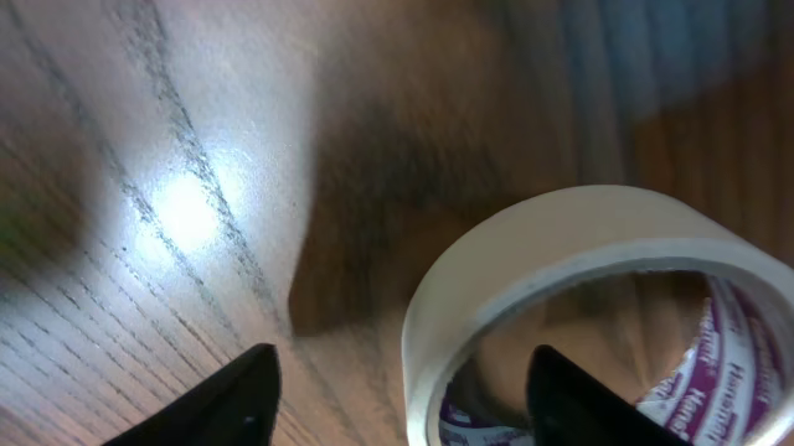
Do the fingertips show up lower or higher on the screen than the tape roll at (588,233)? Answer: Lower.
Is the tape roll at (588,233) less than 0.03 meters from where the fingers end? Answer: Nope.
